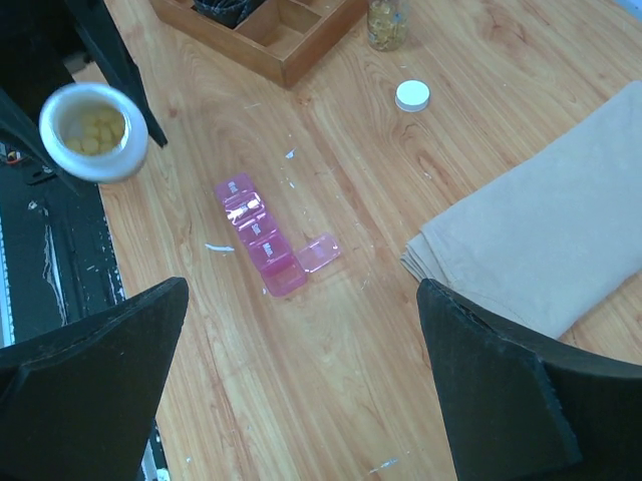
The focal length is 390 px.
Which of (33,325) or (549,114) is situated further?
(549,114)

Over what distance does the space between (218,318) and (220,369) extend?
0.049 metres

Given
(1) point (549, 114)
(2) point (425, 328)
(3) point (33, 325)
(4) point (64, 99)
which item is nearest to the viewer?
(2) point (425, 328)

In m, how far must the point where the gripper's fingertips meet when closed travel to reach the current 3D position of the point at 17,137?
0.205

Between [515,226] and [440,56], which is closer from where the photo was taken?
[515,226]

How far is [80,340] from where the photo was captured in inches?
3.45

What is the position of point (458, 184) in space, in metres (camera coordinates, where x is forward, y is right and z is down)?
(0.425, 0.154, -0.058)

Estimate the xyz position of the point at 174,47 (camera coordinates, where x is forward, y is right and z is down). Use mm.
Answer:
(554, -206, -273)

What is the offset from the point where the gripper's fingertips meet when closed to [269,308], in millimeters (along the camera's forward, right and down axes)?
(240, -42, 50)

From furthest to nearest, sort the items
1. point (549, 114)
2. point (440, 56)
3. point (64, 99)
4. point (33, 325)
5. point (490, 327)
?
point (440, 56) → point (549, 114) → point (33, 325) → point (64, 99) → point (490, 327)

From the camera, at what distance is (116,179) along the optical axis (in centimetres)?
19.8

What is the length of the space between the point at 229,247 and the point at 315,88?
235mm

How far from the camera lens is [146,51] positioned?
0.556 metres

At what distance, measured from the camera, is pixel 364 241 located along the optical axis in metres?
0.409

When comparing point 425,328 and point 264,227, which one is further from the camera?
point 264,227

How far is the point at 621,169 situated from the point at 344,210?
11.16 inches

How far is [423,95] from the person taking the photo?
0.465 meters

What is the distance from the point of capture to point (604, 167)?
39.3 cm

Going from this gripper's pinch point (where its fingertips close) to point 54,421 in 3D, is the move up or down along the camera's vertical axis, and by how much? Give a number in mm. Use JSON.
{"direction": "down", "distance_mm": 17}

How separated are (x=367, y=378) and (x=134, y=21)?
603 millimetres

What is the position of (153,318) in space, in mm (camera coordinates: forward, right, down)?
(121, -51, 25)

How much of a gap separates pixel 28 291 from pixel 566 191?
57.1cm

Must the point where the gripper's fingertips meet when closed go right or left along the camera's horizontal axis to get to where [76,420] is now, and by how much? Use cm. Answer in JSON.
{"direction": "left", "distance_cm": 4.6}

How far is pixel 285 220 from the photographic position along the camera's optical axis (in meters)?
0.427

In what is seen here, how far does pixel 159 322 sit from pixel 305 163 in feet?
1.144

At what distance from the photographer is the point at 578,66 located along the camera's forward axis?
47.5 centimetres

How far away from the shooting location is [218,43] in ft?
1.720
